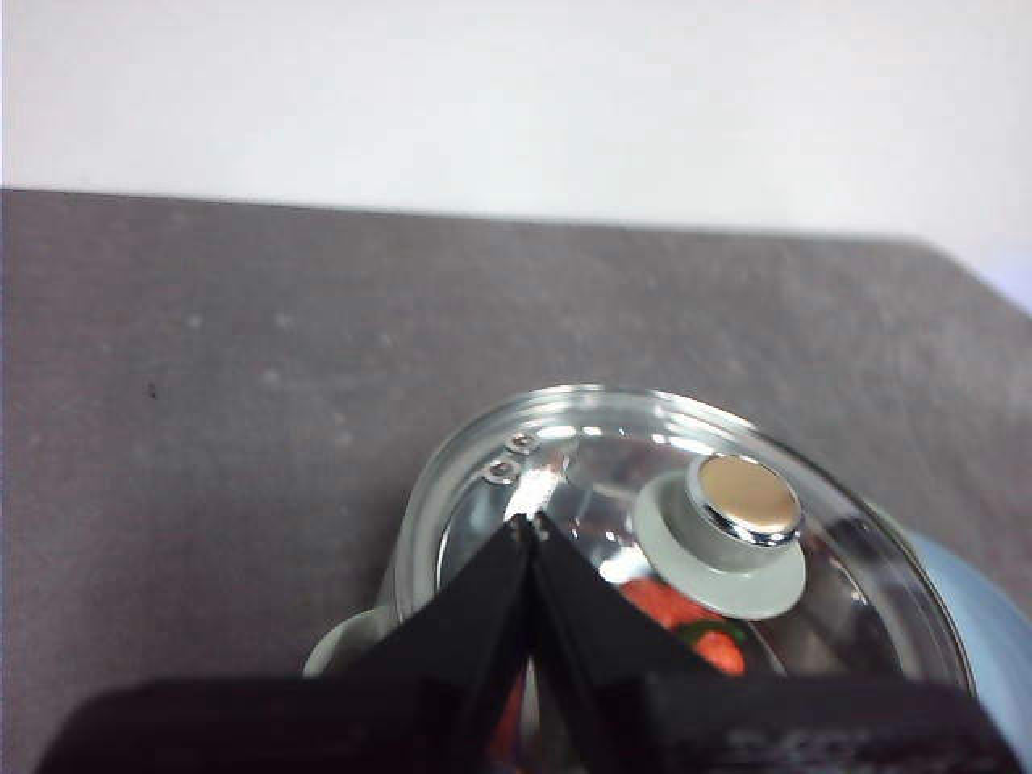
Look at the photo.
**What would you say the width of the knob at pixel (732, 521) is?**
About 6 centimeters, judging by the image.

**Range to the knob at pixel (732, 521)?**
26 centimeters from the camera.

